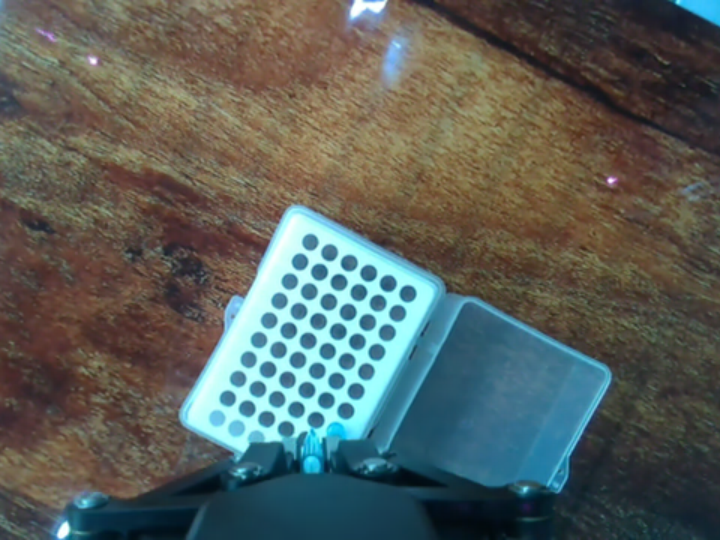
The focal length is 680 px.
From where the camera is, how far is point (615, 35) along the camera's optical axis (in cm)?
38.2

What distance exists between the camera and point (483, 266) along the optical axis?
380 mm

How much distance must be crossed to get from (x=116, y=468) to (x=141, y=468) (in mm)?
14

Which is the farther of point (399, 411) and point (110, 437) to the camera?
point (110, 437)

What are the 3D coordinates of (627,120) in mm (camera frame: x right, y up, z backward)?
(147, 82, -382)

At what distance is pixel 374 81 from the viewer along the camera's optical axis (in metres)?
0.377

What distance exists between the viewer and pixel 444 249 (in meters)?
0.379

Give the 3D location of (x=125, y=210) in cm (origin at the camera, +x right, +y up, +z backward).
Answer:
(-13.1, 3.3, -37.3)

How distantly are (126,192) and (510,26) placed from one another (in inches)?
9.14

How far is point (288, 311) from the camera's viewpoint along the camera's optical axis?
1.055 ft

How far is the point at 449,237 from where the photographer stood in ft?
1.245

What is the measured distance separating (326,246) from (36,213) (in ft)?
0.569

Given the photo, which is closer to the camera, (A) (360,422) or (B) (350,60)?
(A) (360,422)

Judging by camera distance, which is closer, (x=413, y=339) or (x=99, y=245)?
(x=413, y=339)

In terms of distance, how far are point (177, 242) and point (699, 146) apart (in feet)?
0.961

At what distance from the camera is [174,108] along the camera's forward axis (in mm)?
373

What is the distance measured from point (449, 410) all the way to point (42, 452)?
22.8cm

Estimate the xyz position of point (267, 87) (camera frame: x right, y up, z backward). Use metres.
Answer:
(-0.051, 0.102, -0.375)

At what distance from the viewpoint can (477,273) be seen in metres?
0.380

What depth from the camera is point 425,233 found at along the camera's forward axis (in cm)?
37.9

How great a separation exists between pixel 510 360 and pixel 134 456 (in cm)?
21.5
